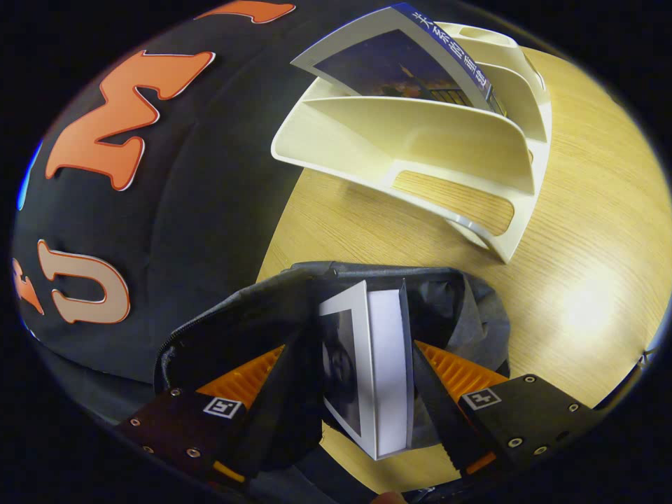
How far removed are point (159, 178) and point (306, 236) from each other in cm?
33.8

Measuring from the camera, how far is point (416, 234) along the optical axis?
0.874ft

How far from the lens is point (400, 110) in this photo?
0.504 feet

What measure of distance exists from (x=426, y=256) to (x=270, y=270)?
389 millimetres

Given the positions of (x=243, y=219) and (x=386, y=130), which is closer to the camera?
(x=386, y=130)

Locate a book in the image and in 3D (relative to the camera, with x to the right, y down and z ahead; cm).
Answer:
[374, 364], at (2.1, 6.9, 10.7)

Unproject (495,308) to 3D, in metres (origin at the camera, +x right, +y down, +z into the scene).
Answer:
(0.148, 0.058, 0.163)

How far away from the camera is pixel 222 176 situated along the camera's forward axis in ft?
1.314

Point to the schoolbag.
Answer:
(465, 315)

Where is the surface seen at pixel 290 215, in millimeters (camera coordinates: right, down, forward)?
(-104, -94, 505)

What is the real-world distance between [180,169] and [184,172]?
0.011 metres

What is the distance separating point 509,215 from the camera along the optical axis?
18.4cm

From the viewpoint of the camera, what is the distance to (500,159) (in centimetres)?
14.6

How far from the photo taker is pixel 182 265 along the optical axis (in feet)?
1.390

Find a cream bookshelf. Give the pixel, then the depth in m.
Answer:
[423, 140], 0.199 m

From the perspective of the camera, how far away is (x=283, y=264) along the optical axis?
0.489 metres

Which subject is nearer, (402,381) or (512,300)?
(402,381)

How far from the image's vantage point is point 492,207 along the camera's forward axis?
0.654ft

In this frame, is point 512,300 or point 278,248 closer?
point 512,300

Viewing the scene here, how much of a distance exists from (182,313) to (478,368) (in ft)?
2.019
